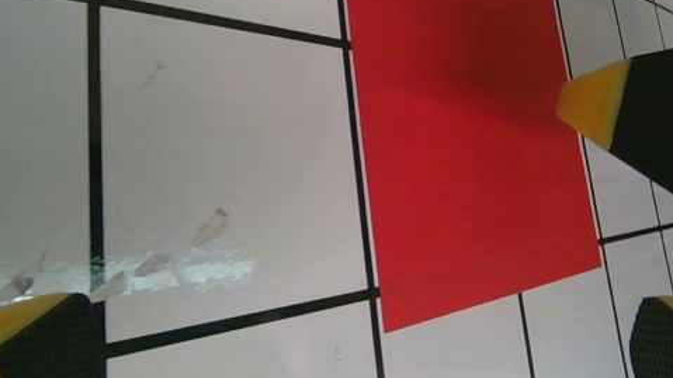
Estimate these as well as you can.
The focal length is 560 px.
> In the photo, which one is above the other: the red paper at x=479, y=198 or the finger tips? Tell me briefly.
In the photo, the red paper at x=479, y=198 is above the finger tips.
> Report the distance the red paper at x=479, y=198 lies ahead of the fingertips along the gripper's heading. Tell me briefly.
15.7cm forward.
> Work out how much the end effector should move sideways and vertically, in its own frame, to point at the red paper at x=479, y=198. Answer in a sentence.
You'd move 5.8cm right and 8.3cm down.
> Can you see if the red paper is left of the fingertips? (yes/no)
No
